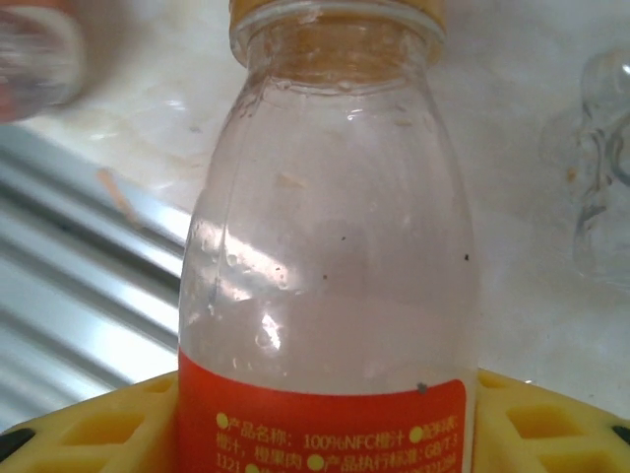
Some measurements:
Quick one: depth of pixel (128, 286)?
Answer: About 15.4 cm.
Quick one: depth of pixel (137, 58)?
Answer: About 14.1 cm.
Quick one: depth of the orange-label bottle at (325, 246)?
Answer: About 6.4 cm.
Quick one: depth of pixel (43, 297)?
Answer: About 16.1 cm.
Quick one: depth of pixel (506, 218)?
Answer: About 12.7 cm.
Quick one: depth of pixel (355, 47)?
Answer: About 7.8 cm.
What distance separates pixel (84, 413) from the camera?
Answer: About 7.0 cm.
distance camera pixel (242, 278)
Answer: About 6.5 cm.
